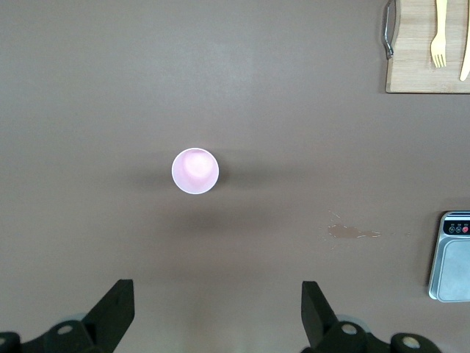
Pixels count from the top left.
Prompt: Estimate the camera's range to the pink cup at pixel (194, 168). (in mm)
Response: Roughly 537 millimetres.

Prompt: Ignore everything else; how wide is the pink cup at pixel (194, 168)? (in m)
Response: Best guess: 0.080 metres.

